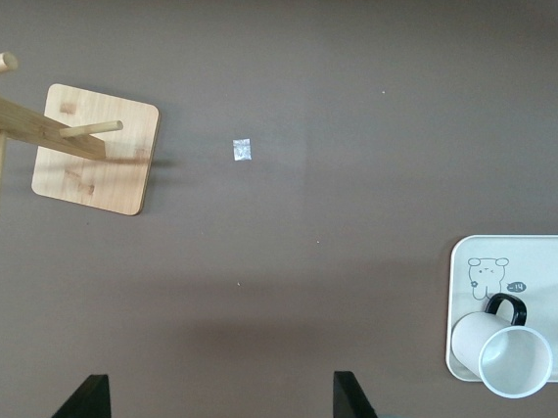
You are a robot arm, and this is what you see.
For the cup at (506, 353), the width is 90 millimeters.
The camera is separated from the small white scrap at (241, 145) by 543 millimeters.
